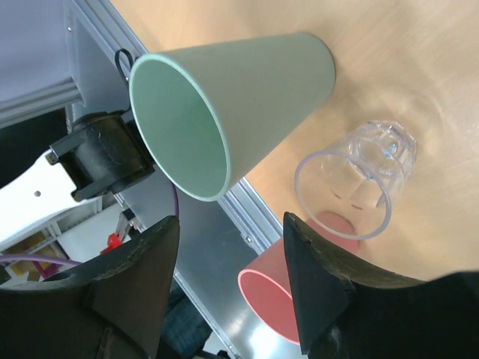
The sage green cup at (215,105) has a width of 7.2 centimeters.
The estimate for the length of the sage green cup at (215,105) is 12.0 centimeters.
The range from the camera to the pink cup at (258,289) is 27.3 centimeters.
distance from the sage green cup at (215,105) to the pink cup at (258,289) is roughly 19.7 centimeters
